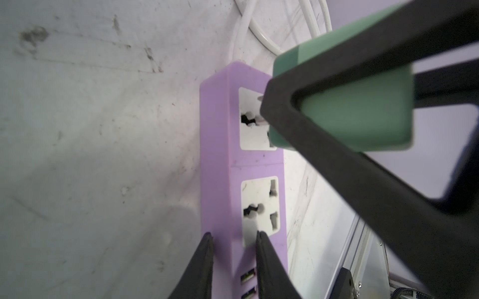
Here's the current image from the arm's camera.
Would the blocky green plug at (357, 114) lead if the strip at (216, 155) and the blocky green plug at (357, 114) got reeled in toward the camera together? Yes
To focus on the strip at (216, 155) instead of the blocky green plug at (357, 114), should a photographer set the lens nearer or farther? Farther
If a scanner bar swept this photo starting at its right side, which would it pass over later, the blocky green plug at (357, 114) or the strip at (216, 155)? The strip
